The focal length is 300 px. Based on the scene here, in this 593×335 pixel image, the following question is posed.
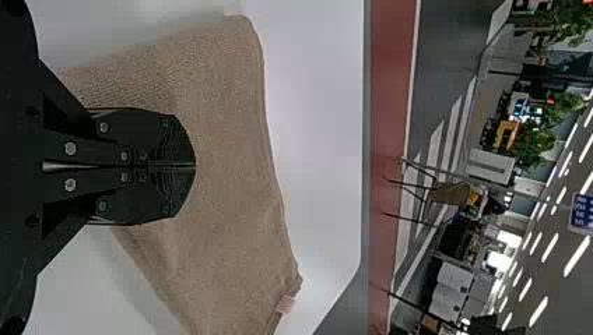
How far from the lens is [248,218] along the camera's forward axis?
328 mm

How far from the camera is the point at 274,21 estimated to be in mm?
313

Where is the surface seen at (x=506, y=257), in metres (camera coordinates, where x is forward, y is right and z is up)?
(7.804, 5.474, -2.381)

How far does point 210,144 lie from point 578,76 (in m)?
6.857

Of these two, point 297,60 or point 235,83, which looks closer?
point 235,83

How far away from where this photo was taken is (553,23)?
21.823ft

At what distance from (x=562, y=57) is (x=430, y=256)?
5641mm

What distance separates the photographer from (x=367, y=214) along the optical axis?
10.336ft

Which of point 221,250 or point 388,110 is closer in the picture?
point 221,250

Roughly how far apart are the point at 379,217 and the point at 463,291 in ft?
17.492

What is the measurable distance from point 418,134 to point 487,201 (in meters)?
5.756

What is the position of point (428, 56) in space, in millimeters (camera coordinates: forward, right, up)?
(3306, 1450, 1209)

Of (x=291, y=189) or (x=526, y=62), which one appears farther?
(x=526, y=62)

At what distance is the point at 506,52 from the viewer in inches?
287.85

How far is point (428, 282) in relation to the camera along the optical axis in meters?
7.544

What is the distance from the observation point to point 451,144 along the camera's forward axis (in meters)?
5.731

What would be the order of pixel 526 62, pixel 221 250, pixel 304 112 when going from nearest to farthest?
pixel 221 250 → pixel 304 112 → pixel 526 62

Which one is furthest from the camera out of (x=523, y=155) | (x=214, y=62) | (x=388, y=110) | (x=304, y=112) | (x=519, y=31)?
(x=523, y=155)

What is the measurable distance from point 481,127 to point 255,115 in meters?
9.522

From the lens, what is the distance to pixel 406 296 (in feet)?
20.825

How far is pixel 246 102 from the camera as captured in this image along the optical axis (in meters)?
0.281

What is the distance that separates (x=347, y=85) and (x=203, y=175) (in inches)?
11.06

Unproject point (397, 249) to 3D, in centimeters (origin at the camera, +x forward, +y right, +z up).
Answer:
(475.2, 159.2, -130.7)
